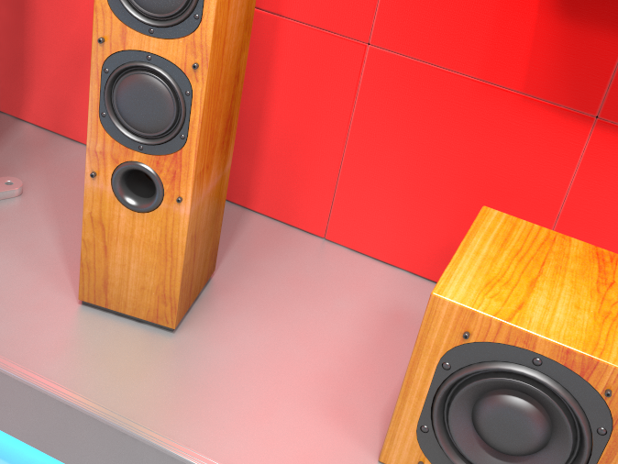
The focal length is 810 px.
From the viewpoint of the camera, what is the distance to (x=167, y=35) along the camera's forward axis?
4.27 ft

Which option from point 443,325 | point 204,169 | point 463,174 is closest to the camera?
point 443,325

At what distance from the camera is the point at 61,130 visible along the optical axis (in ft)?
7.23

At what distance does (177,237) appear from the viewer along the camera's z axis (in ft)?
4.86

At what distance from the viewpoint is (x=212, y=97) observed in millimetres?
1381

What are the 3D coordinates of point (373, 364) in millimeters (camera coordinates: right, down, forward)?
(129, 264, 1622)

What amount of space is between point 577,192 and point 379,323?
0.50 metres

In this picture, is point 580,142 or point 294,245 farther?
point 294,245

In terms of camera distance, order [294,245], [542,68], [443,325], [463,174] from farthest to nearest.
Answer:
[294,245] → [463,174] → [542,68] → [443,325]

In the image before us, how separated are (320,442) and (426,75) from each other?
0.80 meters

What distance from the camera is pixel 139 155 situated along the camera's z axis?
4.66 feet

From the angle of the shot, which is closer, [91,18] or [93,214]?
[93,214]

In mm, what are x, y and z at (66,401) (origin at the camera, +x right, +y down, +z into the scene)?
(-410, 286, 1389)

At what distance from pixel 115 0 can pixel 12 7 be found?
948mm

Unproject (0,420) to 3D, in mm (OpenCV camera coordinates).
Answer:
(-560, 342, 1491)

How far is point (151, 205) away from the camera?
1457 millimetres

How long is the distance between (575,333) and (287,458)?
517 millimetres

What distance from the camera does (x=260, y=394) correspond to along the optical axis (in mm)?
1489

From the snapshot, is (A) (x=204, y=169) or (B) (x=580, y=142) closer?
(A) (x=204, y=169)

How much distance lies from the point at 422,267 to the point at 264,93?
0.55m

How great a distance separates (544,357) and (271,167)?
3.17 ft

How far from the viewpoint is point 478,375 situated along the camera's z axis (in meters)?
1.25

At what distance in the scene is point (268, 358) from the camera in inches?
62.2
